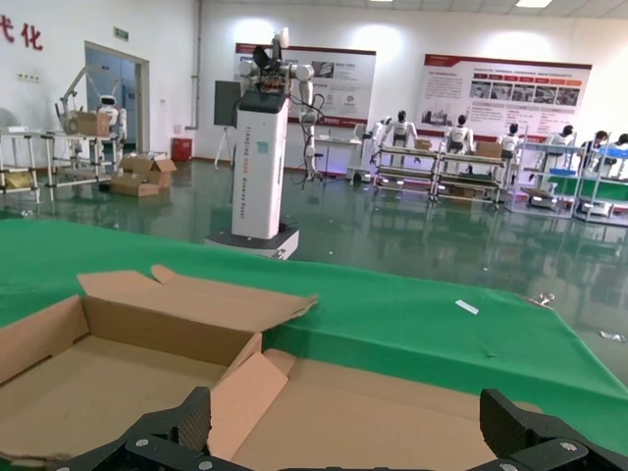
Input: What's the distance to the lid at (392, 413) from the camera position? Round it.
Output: Roughly 41 cm
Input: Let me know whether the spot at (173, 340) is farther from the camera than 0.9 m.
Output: No
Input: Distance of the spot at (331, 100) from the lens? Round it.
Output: Roughly 637 cm
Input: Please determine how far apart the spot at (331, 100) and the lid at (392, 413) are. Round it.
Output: Roughly 646 cm
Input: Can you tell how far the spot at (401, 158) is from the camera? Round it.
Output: Roughly 602 cm
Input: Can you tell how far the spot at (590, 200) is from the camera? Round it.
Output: Roughly 523 cm
